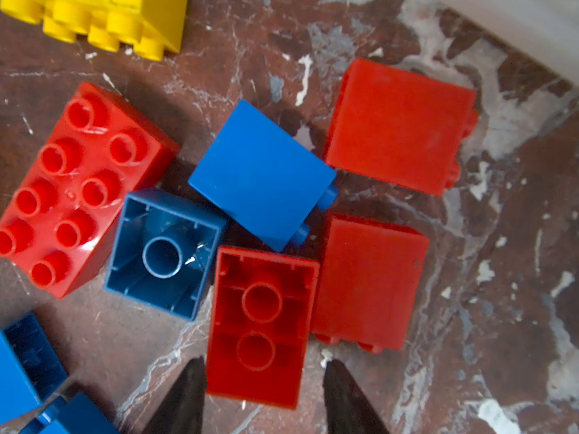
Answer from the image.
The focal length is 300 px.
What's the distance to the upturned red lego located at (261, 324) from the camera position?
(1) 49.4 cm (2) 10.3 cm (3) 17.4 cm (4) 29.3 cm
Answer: (2) 10.3 cm
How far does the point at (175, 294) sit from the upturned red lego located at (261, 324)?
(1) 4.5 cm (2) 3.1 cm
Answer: (2) 3.1 cm
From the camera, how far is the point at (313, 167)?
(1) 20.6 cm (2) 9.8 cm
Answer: (2) 9.8 cm
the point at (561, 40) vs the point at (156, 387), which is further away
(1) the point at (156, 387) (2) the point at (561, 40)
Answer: (1) the point at (156, 387)
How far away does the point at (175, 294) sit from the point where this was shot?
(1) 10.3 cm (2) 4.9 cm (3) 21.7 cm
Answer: (1) 10.3 cm
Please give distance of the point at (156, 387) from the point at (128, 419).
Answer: 2.0 cm
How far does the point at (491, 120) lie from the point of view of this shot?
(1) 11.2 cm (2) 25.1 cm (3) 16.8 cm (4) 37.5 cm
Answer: (1) 11.2 cm
